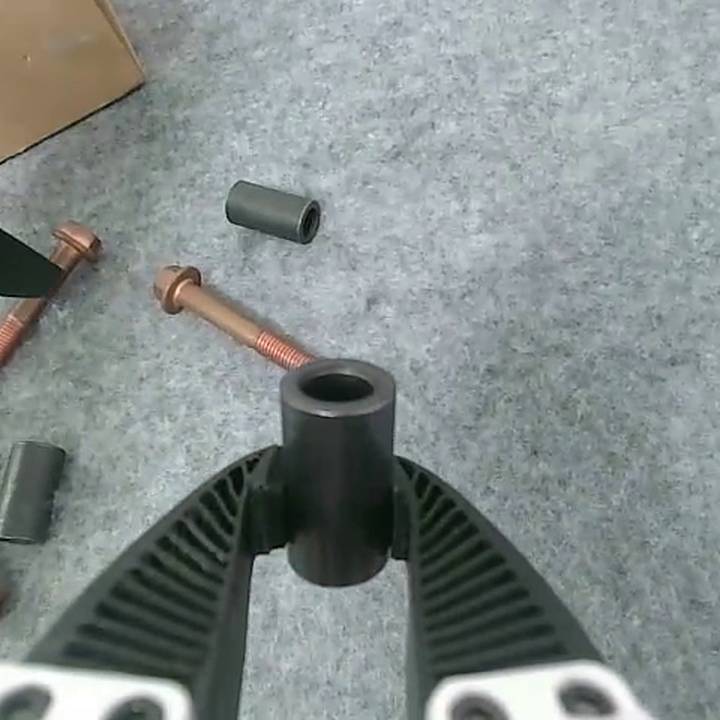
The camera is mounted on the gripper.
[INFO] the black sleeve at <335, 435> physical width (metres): 0.020
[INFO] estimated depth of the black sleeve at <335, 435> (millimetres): 112
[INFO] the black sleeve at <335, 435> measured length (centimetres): 4.2
